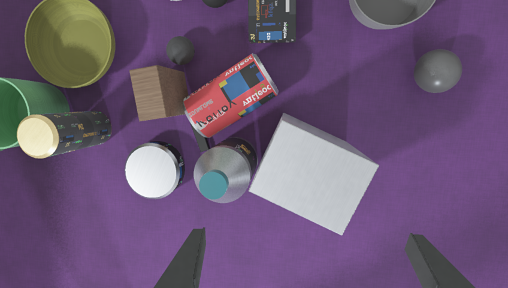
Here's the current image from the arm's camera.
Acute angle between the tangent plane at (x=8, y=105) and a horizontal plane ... 86 deg
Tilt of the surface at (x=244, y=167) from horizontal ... 57 deg
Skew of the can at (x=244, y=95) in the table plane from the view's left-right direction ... 32 deg
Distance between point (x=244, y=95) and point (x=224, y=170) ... 11.6 centimeters
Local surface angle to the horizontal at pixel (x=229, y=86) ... 17 deg
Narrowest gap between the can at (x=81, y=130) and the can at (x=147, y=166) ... 4.8 centimeters
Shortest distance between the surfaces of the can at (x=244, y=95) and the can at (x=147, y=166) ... 5.6 centimeters
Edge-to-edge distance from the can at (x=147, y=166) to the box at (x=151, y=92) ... 3.9 centimeters
